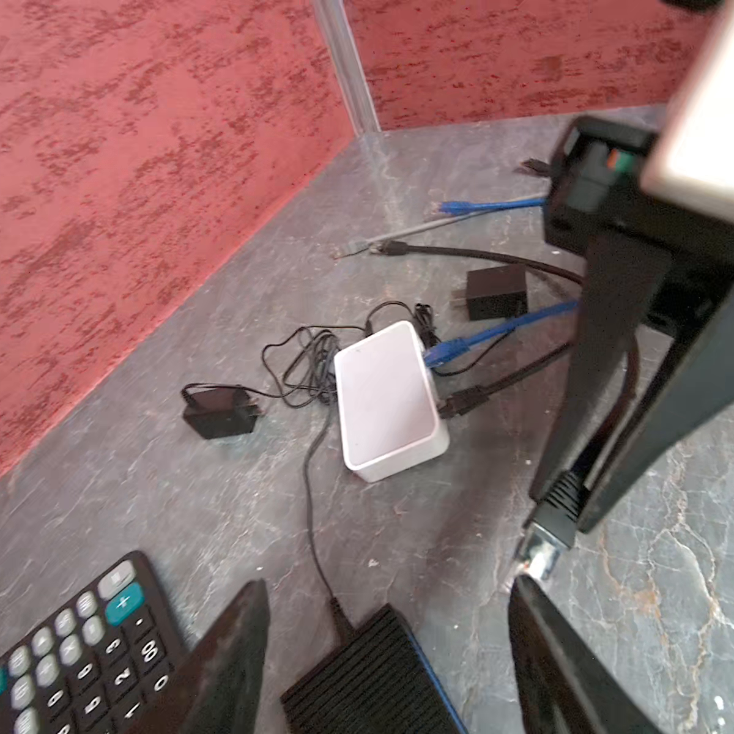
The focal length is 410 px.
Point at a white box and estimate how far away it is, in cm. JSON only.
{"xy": [394, 429], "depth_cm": 28.0}
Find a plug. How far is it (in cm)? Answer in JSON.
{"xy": [222, 414], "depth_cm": 34.1}
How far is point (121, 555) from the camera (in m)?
0.319
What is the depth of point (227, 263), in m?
0.582
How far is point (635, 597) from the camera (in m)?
0.202
